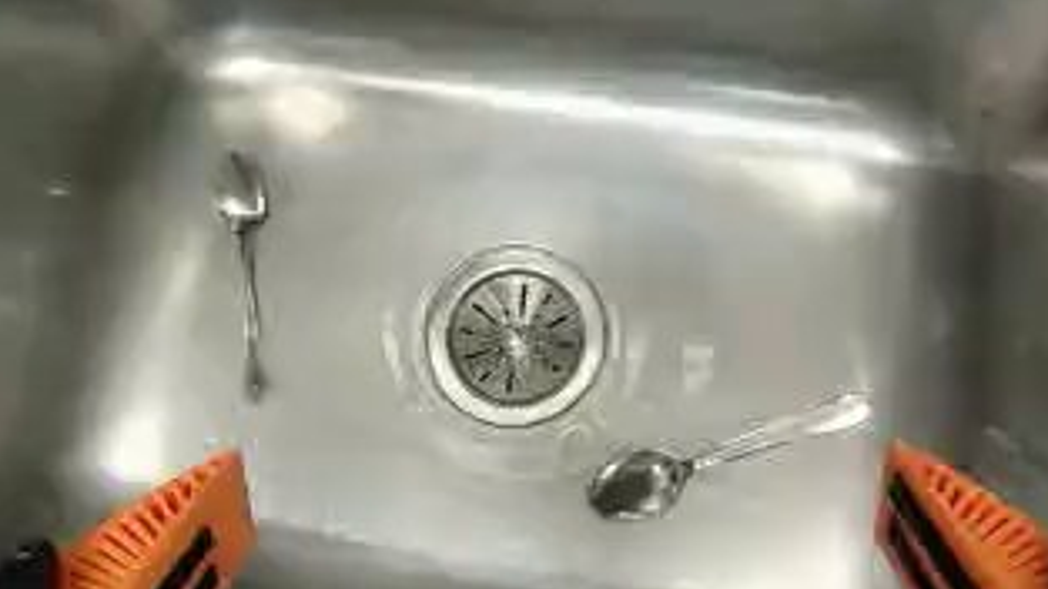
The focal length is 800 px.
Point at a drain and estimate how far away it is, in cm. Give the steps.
Position in the image: (513, 316)
Opposite edges: (426, 338), (604, 338)
Size in pixels = 604 − 426 = 178 px
Physical size ≈ 10.7 cm
Depth = focal length × physical size ÷ size in pixels = 800 × 10.7 ÷ 178 = 48.1 cm
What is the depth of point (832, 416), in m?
0.458
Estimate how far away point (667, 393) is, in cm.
47.0
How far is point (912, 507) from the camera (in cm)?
16.3
